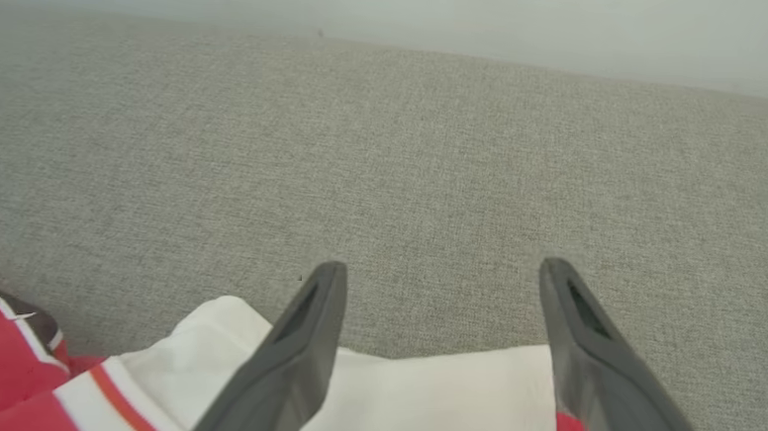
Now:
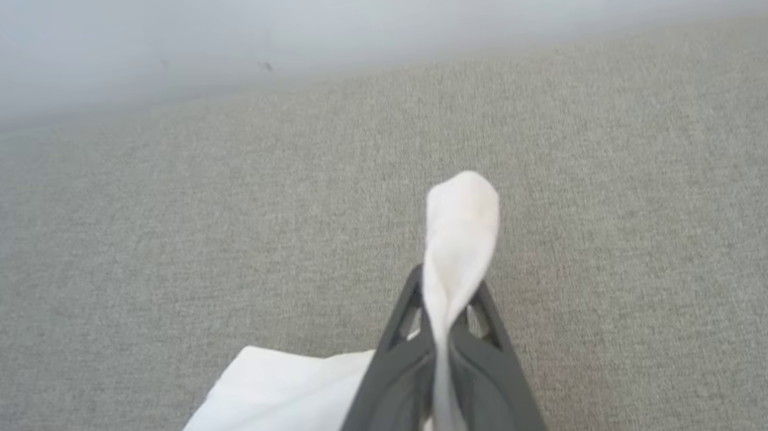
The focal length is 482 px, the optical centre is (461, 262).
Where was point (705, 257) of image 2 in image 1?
[680, 242]
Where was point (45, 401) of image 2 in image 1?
[61, 208]
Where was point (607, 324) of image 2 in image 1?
[588, 269]
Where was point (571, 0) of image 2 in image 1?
[606, 55]
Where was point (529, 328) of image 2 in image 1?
[522, 256]
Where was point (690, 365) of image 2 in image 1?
[651, 315]
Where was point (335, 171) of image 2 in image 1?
[381, 103]
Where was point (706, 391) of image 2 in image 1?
[660, 338]
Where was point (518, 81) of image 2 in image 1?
[553, 83]
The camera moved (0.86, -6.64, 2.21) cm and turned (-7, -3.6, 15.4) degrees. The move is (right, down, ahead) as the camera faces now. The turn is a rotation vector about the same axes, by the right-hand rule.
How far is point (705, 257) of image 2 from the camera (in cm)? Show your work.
In image 1: (680, 242)
Lens distortion: small
Corrected for the turn = (680, 242) rotated by (7, 3.6, -15.4) degrees = (700, 116)
Parallax in y = 116 - 257 = -141 px
Pixels from centre = 116 - 262 = -146 px
Depth = (focal length * move down - pixels from centre * move ahead) / parallax = (482 * (-6.64) - (-146) * 2.21) / (-141) = (-3200.48 - (-322.66)) / (-141) = -2877.82 / (-141) = 20.4 cm
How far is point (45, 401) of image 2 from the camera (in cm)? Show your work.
In image 1: (61, 208)
Lens distortion: too large to triangulate
Depth by eye: about 20.9 cm
